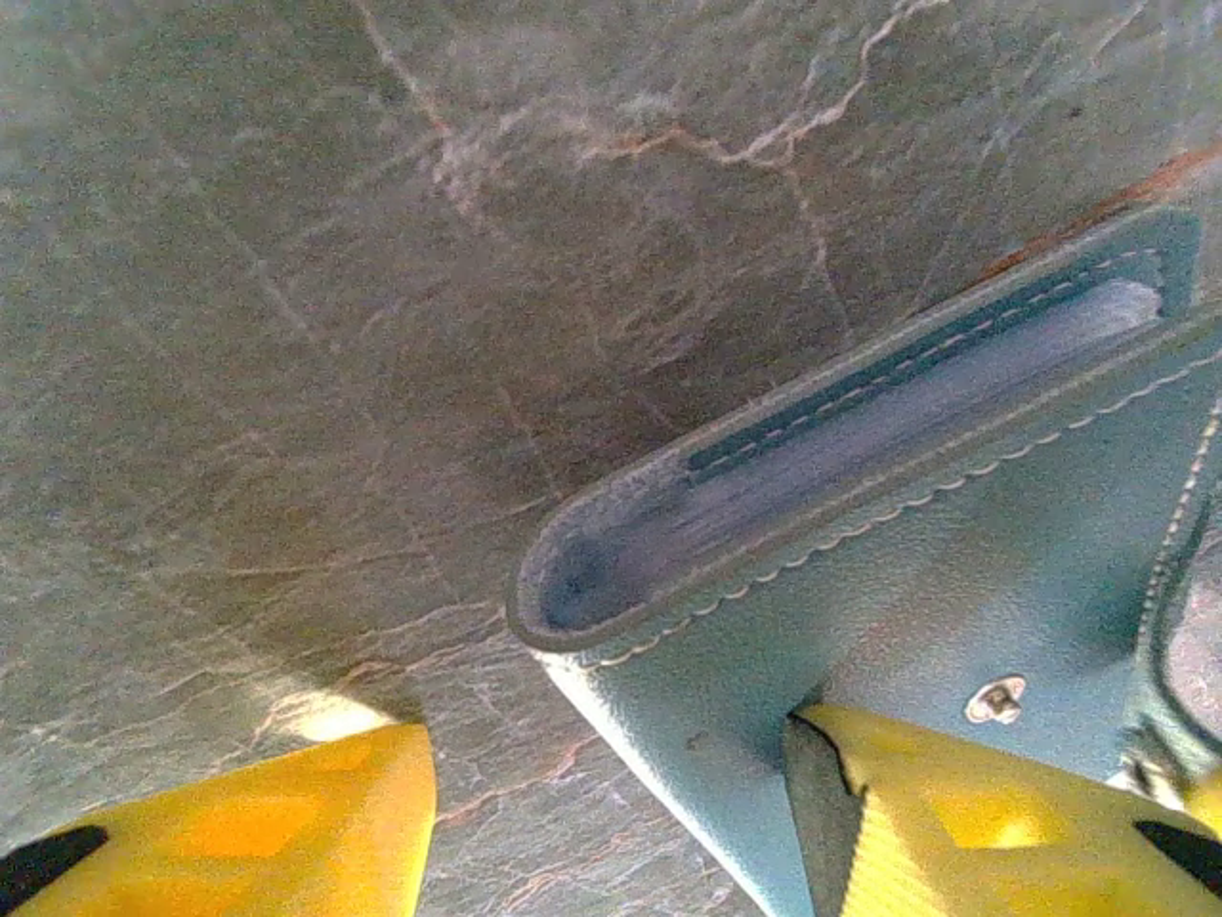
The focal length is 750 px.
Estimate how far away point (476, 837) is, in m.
0.114
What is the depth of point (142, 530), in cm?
6.6
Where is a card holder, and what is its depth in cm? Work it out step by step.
Location: (930, 520)
Edge pixels: (617, 751), (1207, 446)
Span in the image = sqrt((1207 - 617)^2 + (751 - 446)^2) = 664 px
True span: about 6.8 cm
Distance from the camera = focal length * true span / span in the image = 750 * 6.8 / 664 = 7.7 cm
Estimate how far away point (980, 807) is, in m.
0.071
